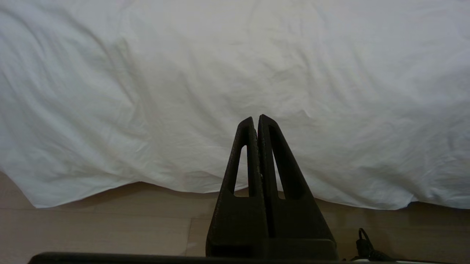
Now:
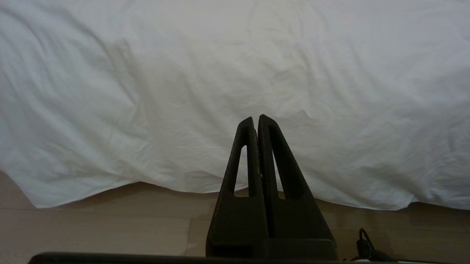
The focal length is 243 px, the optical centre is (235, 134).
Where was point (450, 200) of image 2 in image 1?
[449, 200]
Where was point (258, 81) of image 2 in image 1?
[257, 81]
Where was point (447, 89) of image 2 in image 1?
[447, 89]
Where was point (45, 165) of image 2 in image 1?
[44, 165]
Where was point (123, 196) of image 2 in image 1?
[123, 196]
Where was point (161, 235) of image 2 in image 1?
[161, 235]
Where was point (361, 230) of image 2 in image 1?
[360, 230]
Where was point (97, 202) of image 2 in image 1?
[96, 202]
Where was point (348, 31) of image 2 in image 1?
[348, 31]
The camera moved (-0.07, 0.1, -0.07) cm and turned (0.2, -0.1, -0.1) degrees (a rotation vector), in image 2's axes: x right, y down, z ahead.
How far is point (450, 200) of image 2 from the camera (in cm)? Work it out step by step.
Same point in image 1: (449, 200)
Lens distortion: small
Without the rotation = (449, 200) rotated by (-0.2, 0.1, 0.1) degrees = (450, 201)
Disparity in y = 201 - 200 = 1 px, too small to triangulate
Depth by eye ~ 50.0 cm
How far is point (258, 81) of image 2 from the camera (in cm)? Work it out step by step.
Same point in image 1: (257, 81)
Lens distortion: small
Without the rotation = (257, 81) rotated by (-0.2, 0.1, 0.1) degrees = (258, 82)
Disparity in y = 82 - 81 = 1 px, too small to triangulate
Depth by eye ~ 39.1 cm
